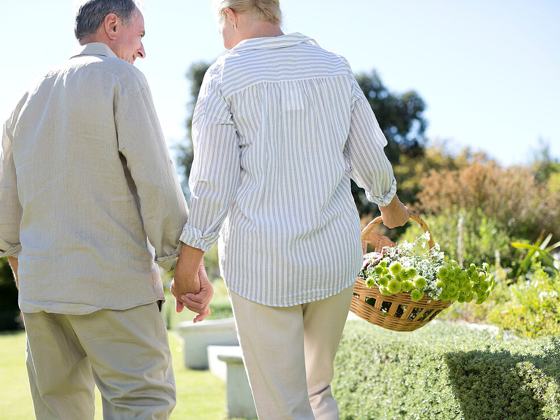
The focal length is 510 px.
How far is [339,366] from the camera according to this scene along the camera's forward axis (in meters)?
3.43

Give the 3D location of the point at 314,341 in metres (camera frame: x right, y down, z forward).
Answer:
(0.12, 0.45, 1.77)

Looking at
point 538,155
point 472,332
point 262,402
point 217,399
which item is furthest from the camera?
point 538,155

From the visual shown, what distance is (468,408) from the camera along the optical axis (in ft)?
7.12

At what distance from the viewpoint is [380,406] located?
2.84 meters

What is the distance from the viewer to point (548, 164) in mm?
19021

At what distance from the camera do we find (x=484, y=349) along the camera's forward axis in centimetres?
221

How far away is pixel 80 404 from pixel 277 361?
0.82 meters

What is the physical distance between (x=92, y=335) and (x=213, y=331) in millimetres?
4600

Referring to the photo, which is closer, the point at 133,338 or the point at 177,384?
the point at 133,338

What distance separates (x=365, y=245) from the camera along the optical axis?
2.62 meters

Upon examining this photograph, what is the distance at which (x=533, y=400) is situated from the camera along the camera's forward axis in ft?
6.08

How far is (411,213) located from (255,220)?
0.95 metres

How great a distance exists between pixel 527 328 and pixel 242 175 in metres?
2.03

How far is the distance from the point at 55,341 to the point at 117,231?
448mm

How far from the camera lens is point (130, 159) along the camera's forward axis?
1749 mm

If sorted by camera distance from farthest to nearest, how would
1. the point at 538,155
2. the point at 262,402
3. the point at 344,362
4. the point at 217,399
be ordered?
the point at 538,155 > the point at 217,399 > the point at 344,362 > the point at 262,402

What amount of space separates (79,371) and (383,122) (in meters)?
18.7

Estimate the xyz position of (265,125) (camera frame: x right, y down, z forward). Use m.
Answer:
(-0.05, -0.27, 1.65)

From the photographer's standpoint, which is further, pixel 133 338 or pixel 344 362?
pixel 344 362

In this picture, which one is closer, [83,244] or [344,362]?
[83,244]

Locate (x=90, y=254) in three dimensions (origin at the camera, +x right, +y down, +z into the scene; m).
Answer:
(-0.63, 0.15, 1.68)

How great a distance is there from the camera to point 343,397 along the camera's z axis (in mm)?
3279
